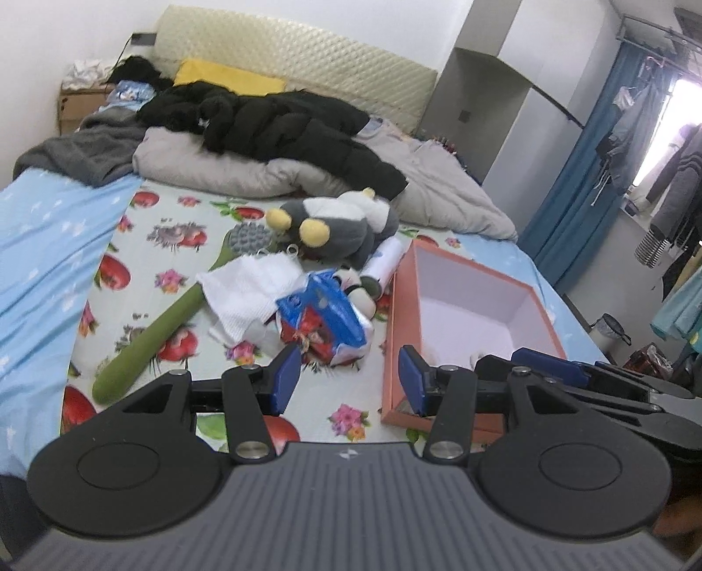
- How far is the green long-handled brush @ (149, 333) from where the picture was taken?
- Looks like 375 mm.
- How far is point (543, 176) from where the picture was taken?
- Looks like 2160 mm.
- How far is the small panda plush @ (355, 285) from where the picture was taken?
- Looks like 575 mm.
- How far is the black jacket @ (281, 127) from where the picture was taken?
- Looks like 805 mm.
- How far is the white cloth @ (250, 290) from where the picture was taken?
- Looks like 508 mm.
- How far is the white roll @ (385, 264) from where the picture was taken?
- Looks like 657 mm.
